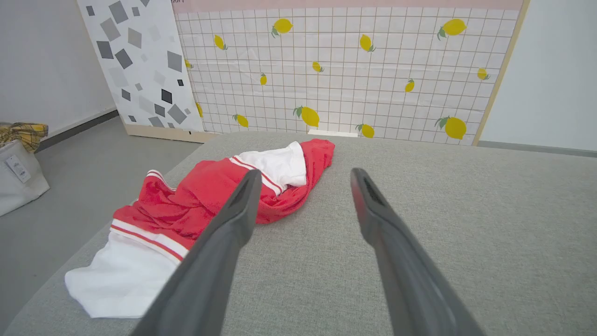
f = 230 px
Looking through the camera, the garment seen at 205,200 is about 25 cm away.
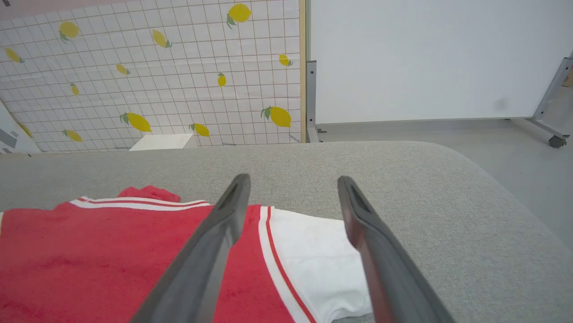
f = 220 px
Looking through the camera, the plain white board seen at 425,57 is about 92 cm away.
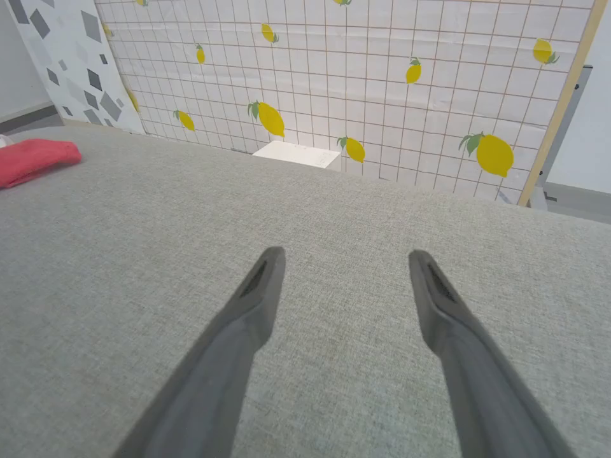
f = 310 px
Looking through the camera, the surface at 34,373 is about 15 cm away.
